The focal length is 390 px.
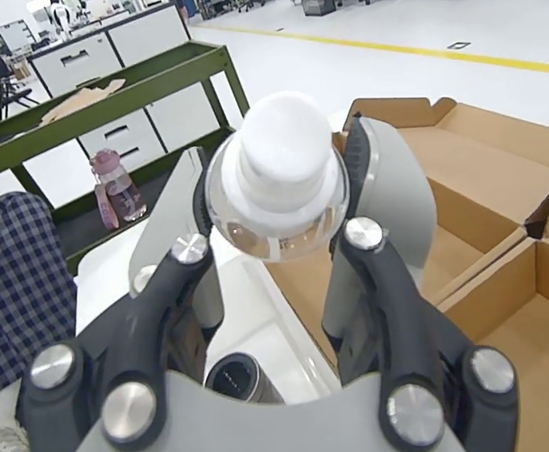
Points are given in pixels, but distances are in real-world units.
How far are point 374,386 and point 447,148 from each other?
52.8cm

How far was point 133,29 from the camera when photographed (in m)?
1.73

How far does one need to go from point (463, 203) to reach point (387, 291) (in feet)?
1.20

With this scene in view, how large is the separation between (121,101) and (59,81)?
114.7 cm

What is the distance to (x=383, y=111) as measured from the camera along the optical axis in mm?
594

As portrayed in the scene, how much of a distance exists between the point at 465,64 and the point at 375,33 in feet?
4.40

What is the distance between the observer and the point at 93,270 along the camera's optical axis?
672mm

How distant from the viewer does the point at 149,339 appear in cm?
7.4

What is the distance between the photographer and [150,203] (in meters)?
1.18

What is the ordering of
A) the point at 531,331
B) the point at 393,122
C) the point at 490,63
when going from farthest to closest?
1. the point at 490,63
2. the point at 393,122
3. the point at 531,331

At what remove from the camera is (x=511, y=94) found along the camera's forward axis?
1728mm

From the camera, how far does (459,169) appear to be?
453 millimetres

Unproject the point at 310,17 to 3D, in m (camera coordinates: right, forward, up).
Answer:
(0.429, 4.514, 2.658)

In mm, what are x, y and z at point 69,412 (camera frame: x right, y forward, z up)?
(-35, 70, -31)

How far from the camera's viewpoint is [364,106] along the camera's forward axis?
57.7 cm

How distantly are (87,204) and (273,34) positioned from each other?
3.90 meters

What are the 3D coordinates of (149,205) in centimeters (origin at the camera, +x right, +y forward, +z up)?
(-37.9, 116.4, 6.2)

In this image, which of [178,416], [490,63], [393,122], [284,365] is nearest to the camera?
[178,416]

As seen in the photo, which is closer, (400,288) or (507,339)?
(400,288)

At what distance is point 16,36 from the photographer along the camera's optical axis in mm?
5711

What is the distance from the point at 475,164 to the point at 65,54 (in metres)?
1.86

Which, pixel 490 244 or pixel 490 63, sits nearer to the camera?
pixel 490 244

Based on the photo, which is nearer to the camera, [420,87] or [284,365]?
[284,365]
